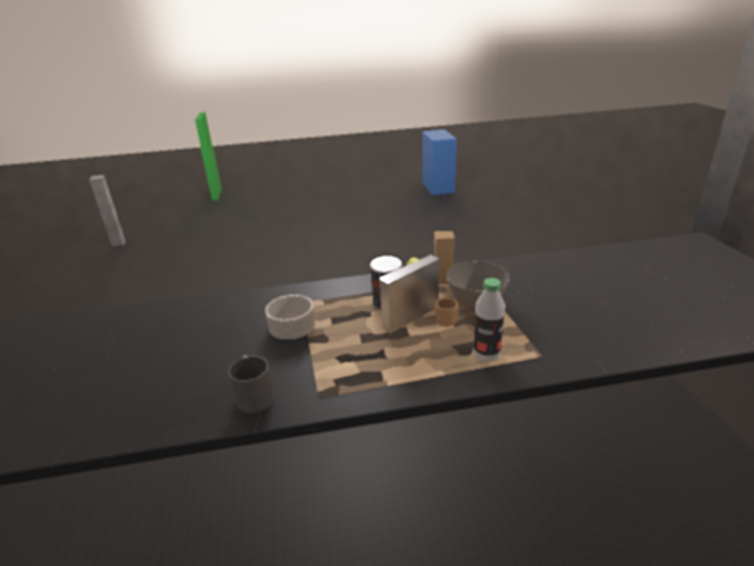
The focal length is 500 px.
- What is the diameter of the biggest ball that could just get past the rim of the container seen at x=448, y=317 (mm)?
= 44
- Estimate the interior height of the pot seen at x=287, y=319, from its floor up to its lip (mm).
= 48
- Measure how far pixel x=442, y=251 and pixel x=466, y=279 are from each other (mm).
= 90
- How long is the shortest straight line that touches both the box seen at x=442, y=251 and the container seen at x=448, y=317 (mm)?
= 142
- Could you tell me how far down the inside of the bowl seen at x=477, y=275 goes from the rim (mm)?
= 71
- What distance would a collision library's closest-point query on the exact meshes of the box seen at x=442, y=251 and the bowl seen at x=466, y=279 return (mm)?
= 32
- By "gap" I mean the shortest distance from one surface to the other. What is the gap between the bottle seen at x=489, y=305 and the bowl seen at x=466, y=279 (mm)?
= 96
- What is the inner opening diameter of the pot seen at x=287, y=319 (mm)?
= 99
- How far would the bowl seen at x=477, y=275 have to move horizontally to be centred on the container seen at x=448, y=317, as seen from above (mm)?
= 107
